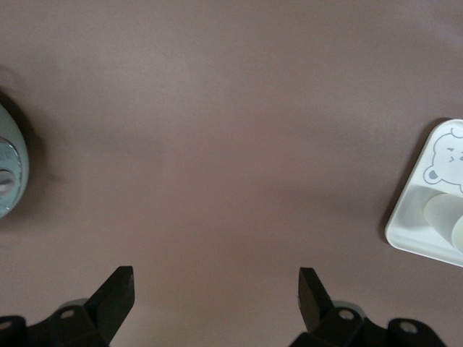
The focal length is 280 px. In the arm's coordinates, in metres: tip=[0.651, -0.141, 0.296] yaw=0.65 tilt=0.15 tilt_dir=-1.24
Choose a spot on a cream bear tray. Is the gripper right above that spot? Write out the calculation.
Cream bear tray: at (425, 225)
Where the gripper would land: (235, 172)
Error right in the picture ≈ 0.312 m
Error up in the picture ≈ -0.092 m
Picture right, in the arm's axes = (cos(yaw), sin(yaw)) = (cos(0.65), sin(0.65)) = (0.796, 0.605)
Picture up, in the arm's axes = (-sin(yaw), cos(yaw)) = (-0.605, 0.796)
Move = error right × picture right + error up × picture up = 0.312 × (0.796, 0.605) + (-0.092) × (-0.605, 0.796) = (0.304, 0.116) m
Target = tip + move = (0.651, -0.141) + (0.304, 0.116) = (0.955, -0.025) m
Distance to move = √(0.304² + 0.116²) = 0.325 m
Lined up (within 0.02 m)? 0.325 ≥ 0.02, so no
